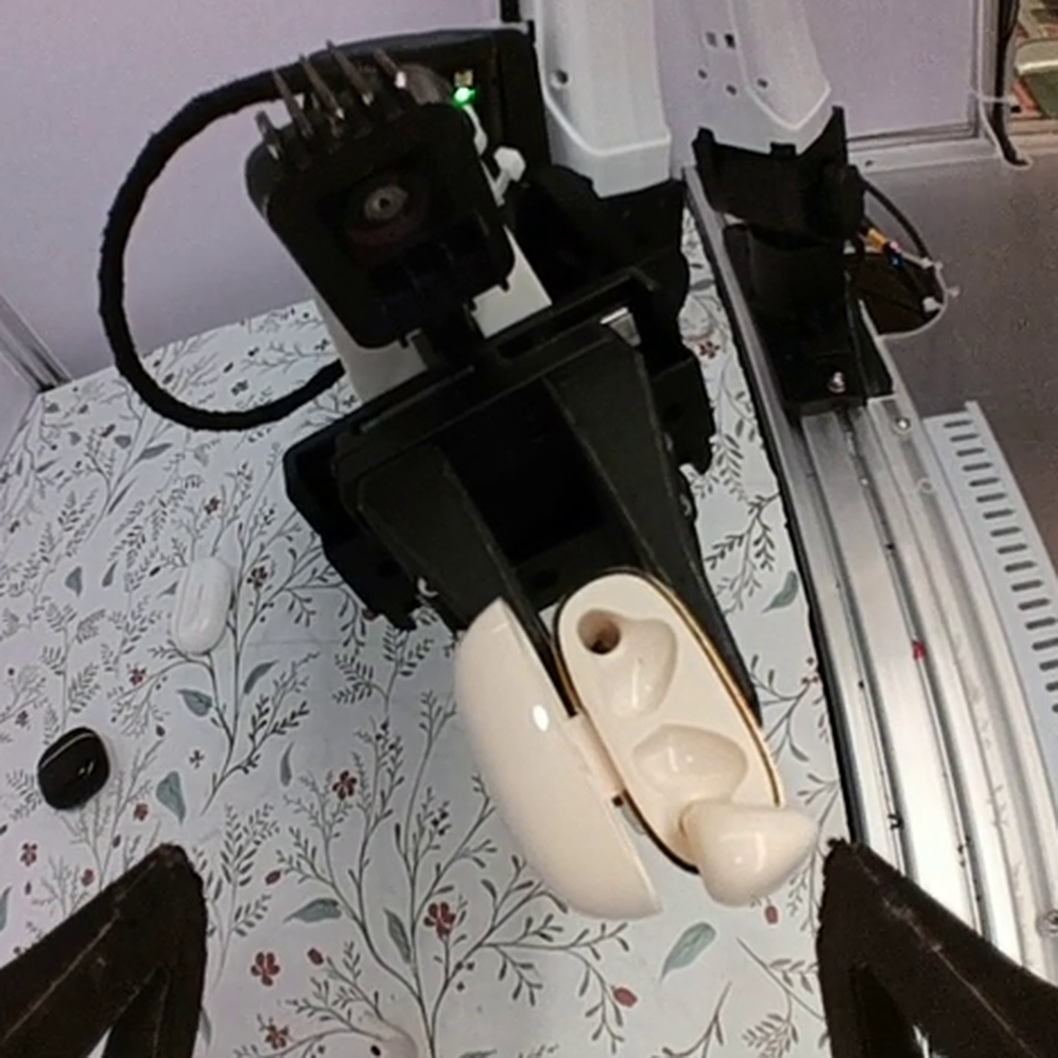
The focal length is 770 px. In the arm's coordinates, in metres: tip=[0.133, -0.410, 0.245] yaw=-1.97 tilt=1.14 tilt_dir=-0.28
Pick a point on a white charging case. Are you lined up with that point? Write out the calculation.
White charging case: at (647, 731)
Where the gripper would land, going straight down: (663, 983)
Gap right in the image ≈ 0.019 m, ignoring height (the point only appears left of the landing spot because of the viewpoint)
Gap up in the image ≈ 0.027 m
Image right, in the arm's axes = (cos(yaw), sin(yaw)) = (cos(-1.97), sin(-1.97)) = (-0.389, -0.921)
Image up, in the arm's axes = (-sin(yaw), cos(yaw)) = (0.921, -0.389)
Move = gap right × image right + gap up × image up = 0.019 × (-0.389, -0.921) + 0.027 × (0.921, -0.389) = (0.017, -0.028) m
Target = tip + move = (0.133, -0.410) + (0.017, -0.028) = (0.150, -0.438) m
Length of the move = √(0.017² + (-0.028)²) = 0.033 m
Lined up (within 0.02 m)? 0.033 ≥ 0.02, so no
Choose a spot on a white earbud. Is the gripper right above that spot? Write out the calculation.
White earbud: at (749, 848)
Where the gripper would land, going straight down: (663, 983)
Gap right in the image ≈ 0.032 m
Gap up in the image ≈ 0.004 m
Image right, in the arm's axes = (cos(yaw), sin(yaw)) = (cos(-1.97), sin(-1.97)) = (-0.389, -0.921)
Image up, in the arm's axes = (-sin(yaw), cos(yaw)) = (0.921, -0.389)
Move = gap right × image right + gap up × image up = 0.032 × (-0.389, -0.921) + 0.004 × (0.921, -0.389) = (-0.009, -0.031) m
Target = tip + move = (0.133, -0.410) + (-0.009, -0.031) = (0.124, -0.441) m
Length of the move = √((-0.009)² + (-0.031)²) = 0.032 m
Lined up (within 0.02 m)? 0.032 ≥ 0.02, so no
